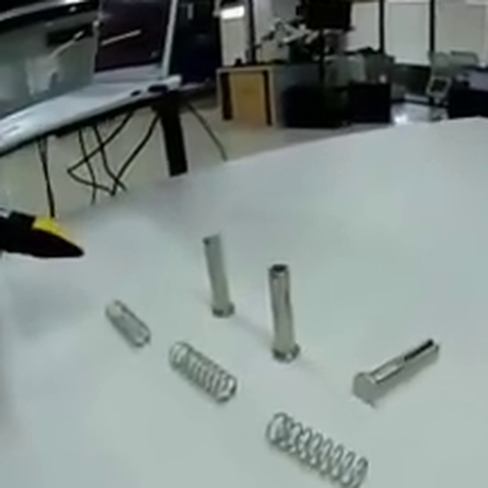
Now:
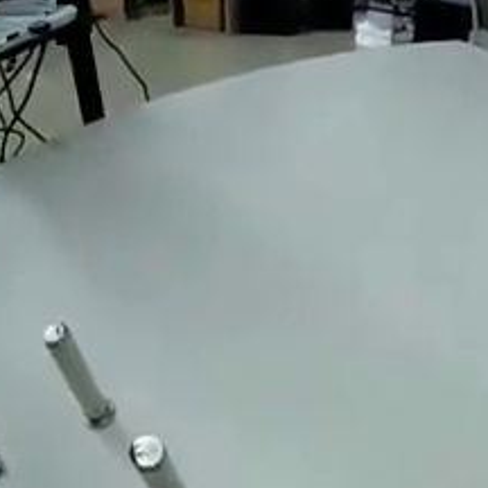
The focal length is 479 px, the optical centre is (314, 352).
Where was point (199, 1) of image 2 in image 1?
[246, 95]
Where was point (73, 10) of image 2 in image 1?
[178, 79]
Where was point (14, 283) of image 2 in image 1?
[148, 258]
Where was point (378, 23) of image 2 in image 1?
[415, 115]
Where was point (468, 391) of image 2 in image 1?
[475, 301]
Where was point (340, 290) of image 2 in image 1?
[387, 257]
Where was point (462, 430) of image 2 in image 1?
[471, 318]
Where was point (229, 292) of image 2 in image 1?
[312, 259]
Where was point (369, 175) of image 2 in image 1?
[405, 202]
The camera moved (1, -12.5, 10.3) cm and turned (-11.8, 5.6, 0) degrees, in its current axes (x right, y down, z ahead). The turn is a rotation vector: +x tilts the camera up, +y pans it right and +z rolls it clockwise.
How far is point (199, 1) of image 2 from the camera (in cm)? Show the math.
Match in image 1: (246, 95)
Lens distortion: too large to triangulate
Estimated depth ≈ 403.2 cm
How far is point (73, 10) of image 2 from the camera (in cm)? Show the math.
Match in image 1: (178, 79)
Lens distortion: too large to triangulate
Estimated depth ≈ 32.4 cm
